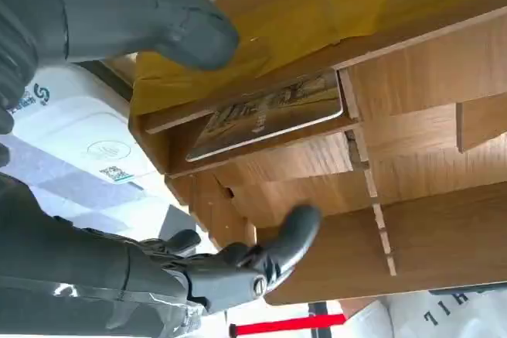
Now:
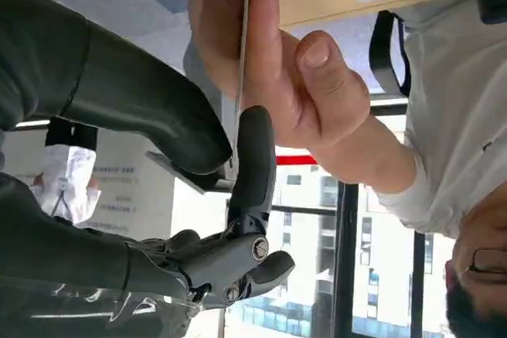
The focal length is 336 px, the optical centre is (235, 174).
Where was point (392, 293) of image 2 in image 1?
out of view
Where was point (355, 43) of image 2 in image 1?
hidden
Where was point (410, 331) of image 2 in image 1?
out of view
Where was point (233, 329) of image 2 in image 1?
out of view
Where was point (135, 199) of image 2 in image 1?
out of view
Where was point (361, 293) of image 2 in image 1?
out of view
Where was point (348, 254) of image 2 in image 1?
out of view
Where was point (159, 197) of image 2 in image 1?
out of view
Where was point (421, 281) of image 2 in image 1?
out of view
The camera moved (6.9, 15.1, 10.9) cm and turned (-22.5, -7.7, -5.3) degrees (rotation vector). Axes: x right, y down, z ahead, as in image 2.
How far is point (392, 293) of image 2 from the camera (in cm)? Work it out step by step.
Match in image 1: out of view, so can't triangulate
Depth by eye ≈ 295.5 cm
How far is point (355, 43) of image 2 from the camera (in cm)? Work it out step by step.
Match in image 1: hidden, so can't triangulate
Depth by eye ≈ 214.8 cm
